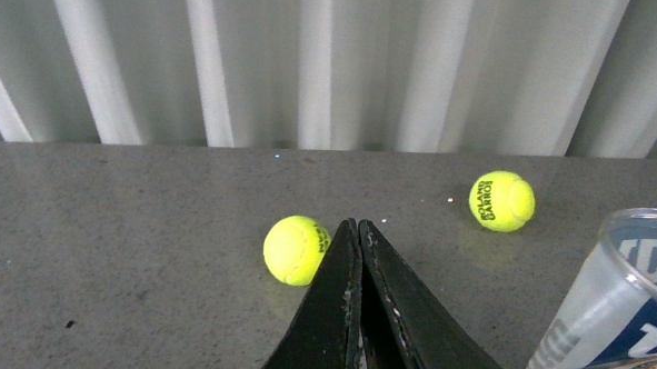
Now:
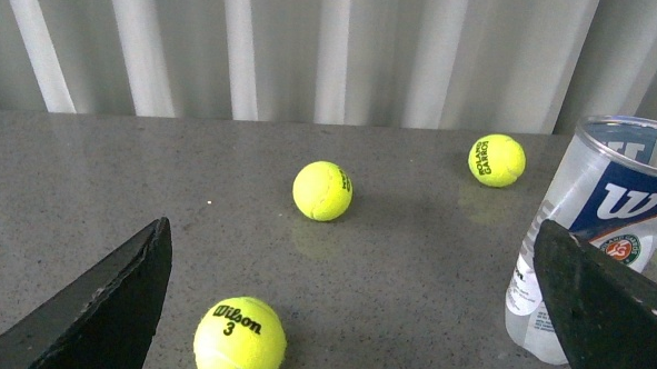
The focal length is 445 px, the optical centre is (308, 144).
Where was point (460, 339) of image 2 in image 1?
out of view
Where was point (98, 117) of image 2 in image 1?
[56, 146]
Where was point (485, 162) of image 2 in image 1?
[488, 207]
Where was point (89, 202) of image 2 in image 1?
[34, 263]
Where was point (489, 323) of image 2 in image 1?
out of view
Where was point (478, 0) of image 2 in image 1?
[482, 12]
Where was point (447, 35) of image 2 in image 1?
[446, 51]
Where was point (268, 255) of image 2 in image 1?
[233, 333]
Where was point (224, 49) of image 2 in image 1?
[192, 69]
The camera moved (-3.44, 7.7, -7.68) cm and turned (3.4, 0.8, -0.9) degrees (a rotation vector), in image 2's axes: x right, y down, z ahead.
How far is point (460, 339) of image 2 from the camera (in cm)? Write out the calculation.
In image 1: out of view, so can't triangulate
Depth ≈ 38.8 cm
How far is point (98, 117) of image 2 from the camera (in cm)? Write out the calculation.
In image 1: (56, 146)
Lens distortion: small
Without the rotation = (56, 146) rotated by (-3.4, -0.8, 0.9) degrees = (47, 169)
Disparity in y = 169 − 117 = 52 px
Pixels from centre = 169 − 144 = 25 px
Depth = (focal length × move down − pixels from centre × move ahead) / disparity = (445 × 7.7 − 25 × (-7.68)) / 52 = (3426.5 − (-192)) / 52 = 3618.5 / 52 = 69.6 cm
